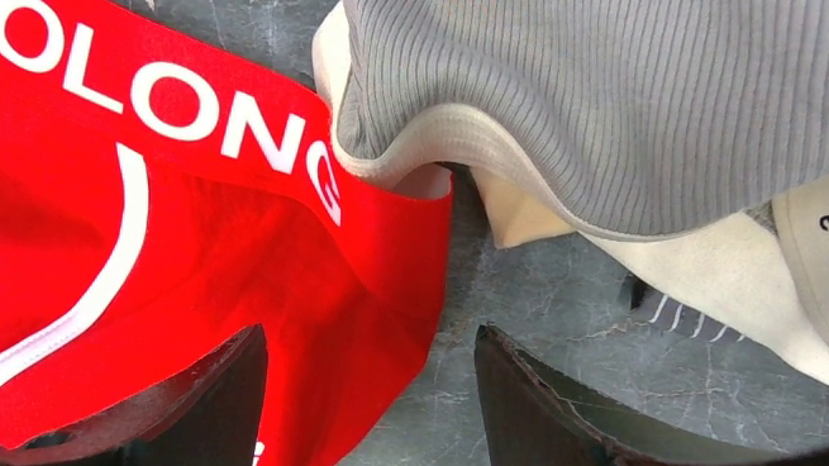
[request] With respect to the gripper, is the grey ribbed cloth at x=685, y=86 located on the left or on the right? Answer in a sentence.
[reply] Relative to the end effector, the grey ribbed cloth at x=685, y=86 falls on the right.
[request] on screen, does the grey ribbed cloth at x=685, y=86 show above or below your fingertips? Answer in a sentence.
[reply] The grey ribbed cloth at x=685, y=86 appears above the fingertips in the frame.
